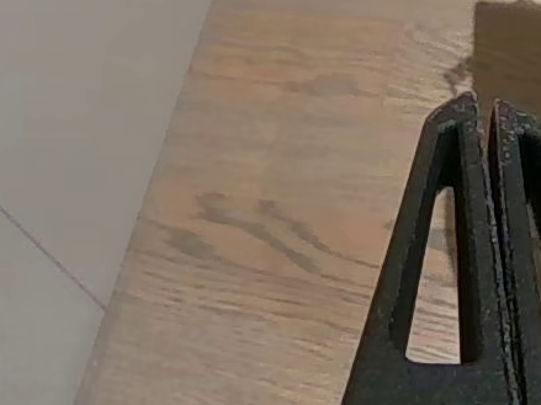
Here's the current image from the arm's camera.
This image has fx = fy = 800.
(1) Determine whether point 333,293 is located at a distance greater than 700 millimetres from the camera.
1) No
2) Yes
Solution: 2) Yes
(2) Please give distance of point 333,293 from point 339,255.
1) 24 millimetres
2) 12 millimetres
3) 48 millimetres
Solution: 3) 48 millimetres
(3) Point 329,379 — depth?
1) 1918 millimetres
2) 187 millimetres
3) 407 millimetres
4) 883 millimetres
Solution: 4) 883 millimetres
